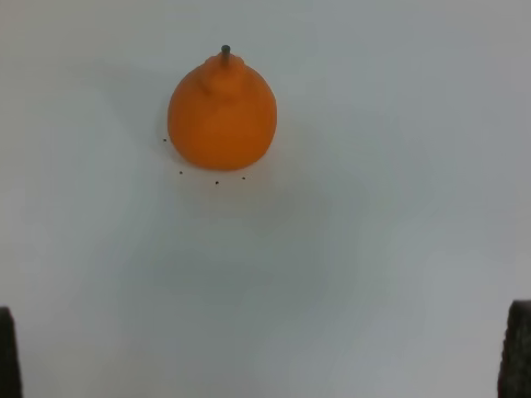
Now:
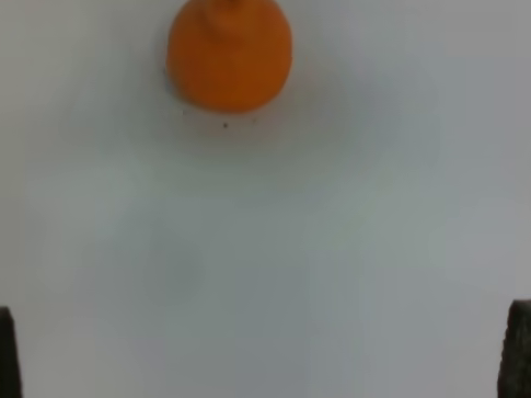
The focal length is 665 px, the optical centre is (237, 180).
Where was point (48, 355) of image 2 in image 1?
[50, 368]
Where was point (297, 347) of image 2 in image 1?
[286, 361]
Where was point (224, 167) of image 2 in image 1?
[218, 214]
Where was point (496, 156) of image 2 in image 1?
[460, 207]
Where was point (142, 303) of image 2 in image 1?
[141, 323]
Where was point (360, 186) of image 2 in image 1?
[340, 230]
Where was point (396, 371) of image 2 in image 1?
[380, 382]
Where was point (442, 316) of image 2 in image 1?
[421, 335]
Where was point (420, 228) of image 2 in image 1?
[396, 263]
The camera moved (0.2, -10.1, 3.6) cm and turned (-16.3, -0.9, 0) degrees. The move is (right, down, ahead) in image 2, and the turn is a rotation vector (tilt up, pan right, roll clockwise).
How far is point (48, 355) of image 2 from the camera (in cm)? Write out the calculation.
In image 1: (50, 368)
Lens distortion: small
Without the rotation = (50, 368) rotated by (16.3, 0.9, 0) degrees = (68, 174)
Disparity in y = 174 − 355 = -181 px
Pixels from centre = 174 − 180 = -6 px
Depth = (focal length × move down − pixels from centre × move ahead) ÷ disparity = (665 × (-10.1) − (-6) × 3.6) ÷ (-181) = (-6716.5 − (-21.6)) ÷ (-181) = -6694.9 ÷ (-181) = 37.0 cm
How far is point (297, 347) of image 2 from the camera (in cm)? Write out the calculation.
In image 1: (286, 361)
Lens distortion: small
Without the rotation = (286, 361) rotated by (16.3, 0.9, 0) degrees = (295, 168)
Disparity in y = 168 − 347 = -179 px
Pixels from centre = 168 − 180 = -12 px
Depth = (focal length × move down − pixels from centre × move ahead) ÷ disparity = (665 × (-10.1) − (-12) × 3.6) ÷ (-179) = (-6716.5 − (-43.2)) ÷ (-179) = -6673.3 ÷ (-179) = 37.3 cm
